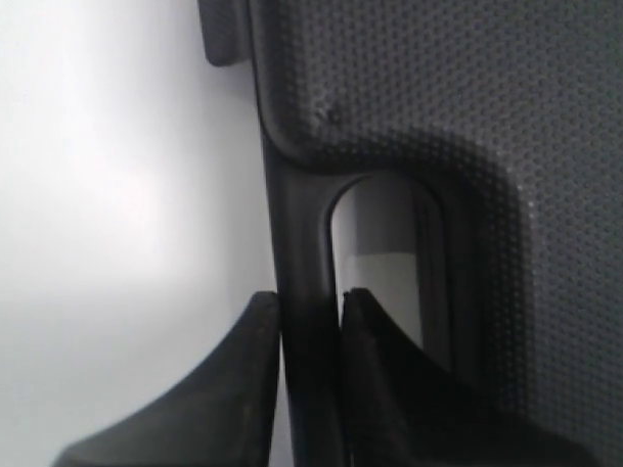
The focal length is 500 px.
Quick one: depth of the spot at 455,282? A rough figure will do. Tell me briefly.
113 millimeters.

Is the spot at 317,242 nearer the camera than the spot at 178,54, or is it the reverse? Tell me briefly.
The spot at 317,242, it seems.

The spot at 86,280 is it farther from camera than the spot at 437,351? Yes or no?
yes

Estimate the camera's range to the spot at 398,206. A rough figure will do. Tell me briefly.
That's 153 millimeters.

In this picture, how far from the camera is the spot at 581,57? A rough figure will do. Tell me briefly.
94 millimeters or so.

